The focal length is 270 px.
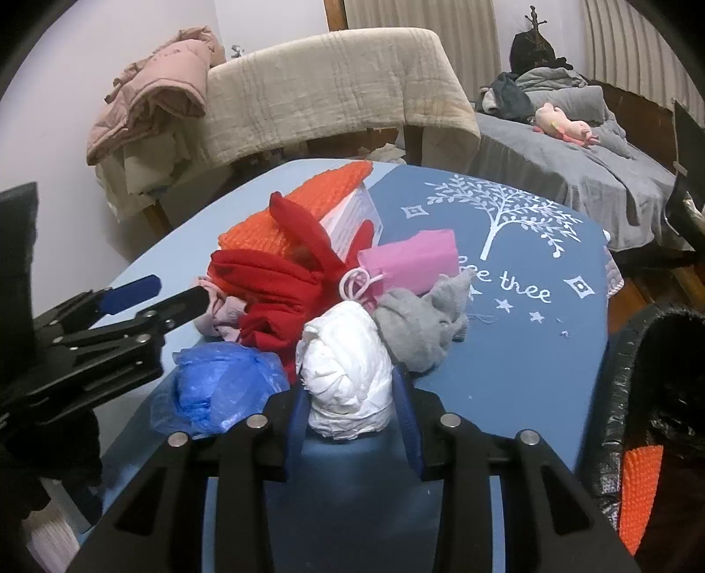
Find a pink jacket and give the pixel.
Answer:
[154, 102]

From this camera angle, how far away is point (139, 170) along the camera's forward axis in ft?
1.585

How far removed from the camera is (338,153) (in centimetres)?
206.6

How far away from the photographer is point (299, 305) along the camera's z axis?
15.1 centimetres

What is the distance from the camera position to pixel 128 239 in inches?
31.16

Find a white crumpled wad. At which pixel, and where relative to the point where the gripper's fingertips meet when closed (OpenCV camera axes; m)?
[348,379], offset (-0.003, -0.006, -0.026)

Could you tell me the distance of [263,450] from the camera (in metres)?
0.067

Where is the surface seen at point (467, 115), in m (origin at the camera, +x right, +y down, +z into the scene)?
(0.251, -0.403, 0.450)

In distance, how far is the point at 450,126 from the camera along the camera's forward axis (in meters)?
0.480

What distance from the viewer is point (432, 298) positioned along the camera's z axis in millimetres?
150

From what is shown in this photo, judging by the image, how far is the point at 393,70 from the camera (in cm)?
44.6

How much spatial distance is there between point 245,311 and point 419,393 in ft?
0.412

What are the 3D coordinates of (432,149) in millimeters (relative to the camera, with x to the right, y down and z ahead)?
(198, -377, 581)

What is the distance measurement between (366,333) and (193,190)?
1712 millimetres

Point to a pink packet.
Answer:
(414, 260)

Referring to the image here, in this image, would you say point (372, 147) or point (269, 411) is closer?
point (269, 411)

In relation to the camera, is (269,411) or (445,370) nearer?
(269,411)

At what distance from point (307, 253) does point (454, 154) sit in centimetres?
57.8

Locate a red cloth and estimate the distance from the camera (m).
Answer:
(273, 282), 0.153 m

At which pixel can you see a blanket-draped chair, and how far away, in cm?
(335, 88), 47.5 cm

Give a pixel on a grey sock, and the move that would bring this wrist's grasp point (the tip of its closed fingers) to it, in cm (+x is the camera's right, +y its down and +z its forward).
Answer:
[423,326], offset (3.2, -2.4, -0.7)

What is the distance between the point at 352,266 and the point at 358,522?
14.5 centimetres

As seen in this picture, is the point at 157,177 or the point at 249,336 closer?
the point at 249,336
